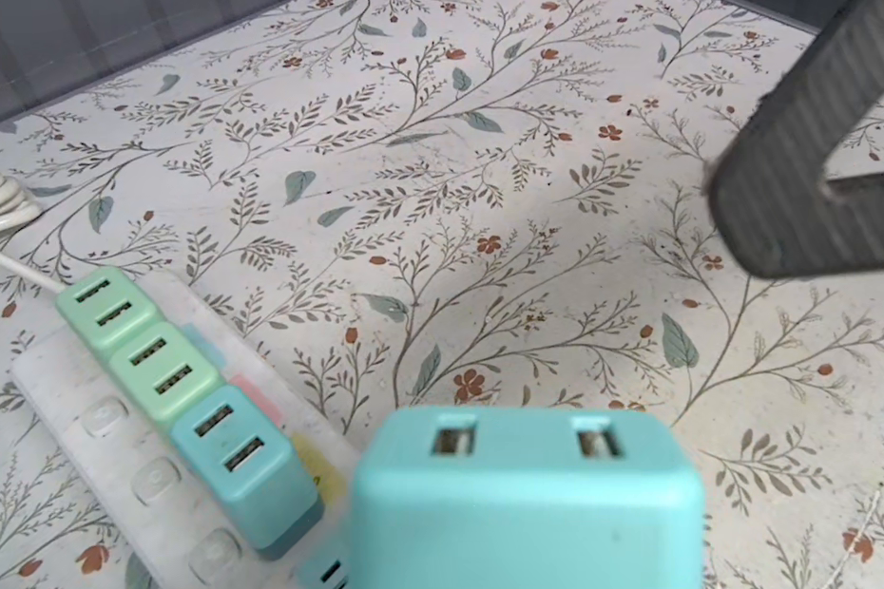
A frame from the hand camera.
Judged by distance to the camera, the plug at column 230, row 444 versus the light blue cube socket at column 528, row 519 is farther.
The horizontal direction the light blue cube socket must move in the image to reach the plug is left.
